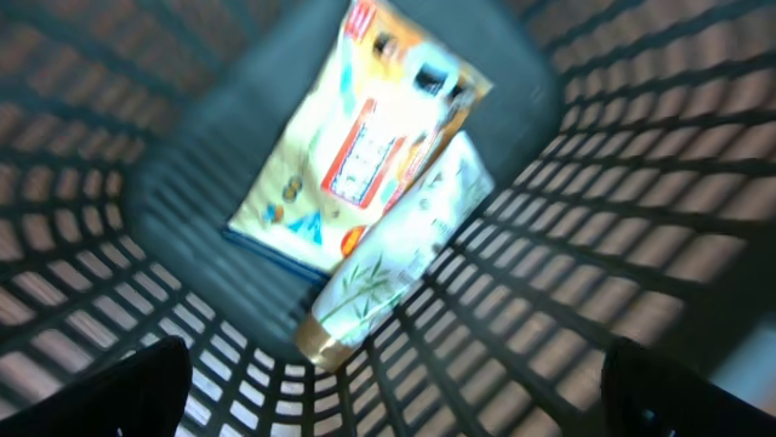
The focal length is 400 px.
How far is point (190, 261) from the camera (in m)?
0.327
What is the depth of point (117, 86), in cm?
22.2
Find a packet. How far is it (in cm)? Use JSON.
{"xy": [394, 95], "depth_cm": 30.2}
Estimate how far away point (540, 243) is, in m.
0.261
